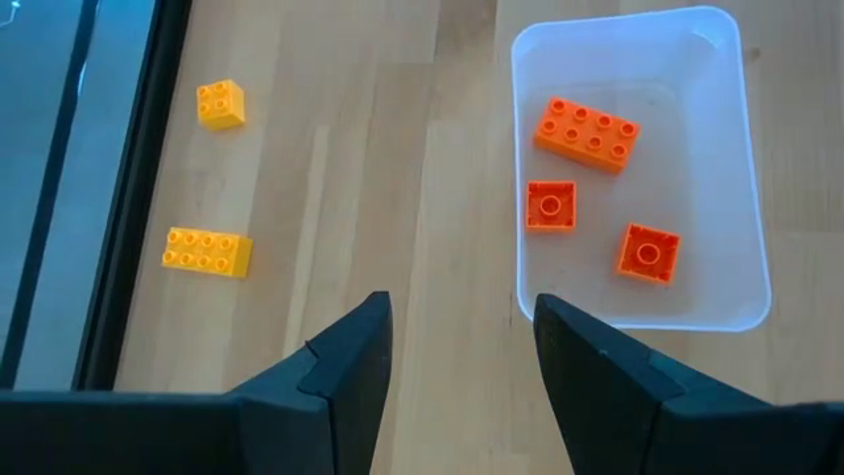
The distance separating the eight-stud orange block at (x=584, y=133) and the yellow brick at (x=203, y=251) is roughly 299 millimeters.
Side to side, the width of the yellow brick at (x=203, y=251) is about 32 millimeters.
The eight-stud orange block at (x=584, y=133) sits 296 millimeters from the camera.
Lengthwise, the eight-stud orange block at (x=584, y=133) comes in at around 65 millimeters.
